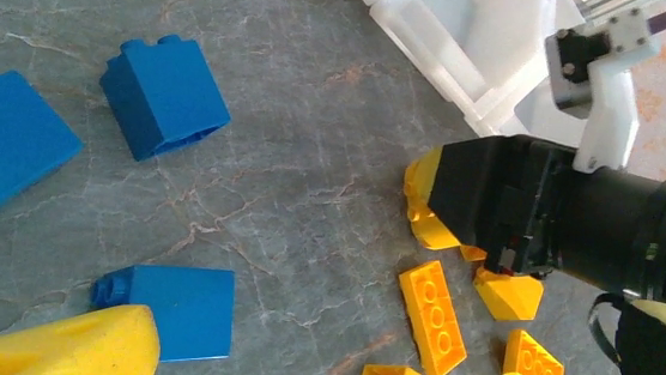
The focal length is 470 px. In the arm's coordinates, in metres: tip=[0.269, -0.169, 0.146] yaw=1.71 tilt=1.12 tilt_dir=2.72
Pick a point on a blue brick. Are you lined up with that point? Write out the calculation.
Blue brick: pixel (169, 312)
Where the gripper would land if lowered straight down: (160, 342)
Gap right in the image ≈ 0.000 m
Gap up in the image ≈ 0.010 m
Image right, in the arm's axes = (cos(yaw), sin(yaw)) = (cos(1.71), sin(1.71)) = (-0.139, 0.990)
Image up, in the arm's axes = (-sin(yaw), cos(yaw)) = (-0.990, -0.139)
Move = gap right × image right + gap up × image up = 0.000 × (-0.139, 0.990) + 0.010 × (-0.990, -0.139) = (-0.010, -0.001) m
Goal = tip + move = (0.269, -0.169) + (-0.010, -0.001) = (0.259, -0.170) m
Distance to move = √((-0.010)² + (-0.001)²) = 0.010 m
Lined up (within 0.02 m)? 0.010 < 0.02, so yes
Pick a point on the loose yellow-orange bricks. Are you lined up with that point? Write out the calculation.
Loose yellow-orange bricks: pixel (431, 318)
Where the gripper would land if lowered straight down: (160, 342)
Gap right in the image ≈ 0.168 m
Gap up in the image ≈ 0.019 m
Image right, in the arm's axes = (cos(yaw), sin(yaw)) = (cos(1.71), sin(1.71)) = (-0.139, 0.990)
Image up, in the arm's axes = (-sin(yaw), cos(yaw)) = (-0.990, -0.139)
Move = gap right × image right + gap up × image up = 0.168 × (-0.139, 0.990) + 0.019 × (-0.990, -0.139) = (-0.042, 0.164) m
Goal = tip + move = (0.269, -0.169) + (-0.042, 0.164) = (0.227, -0.005) m
Distance to move = √((-0.042)² + 0.164²) = 0.169 m
Lined up (within 0.02 m)? 0.169 ≥ 0.02, so no
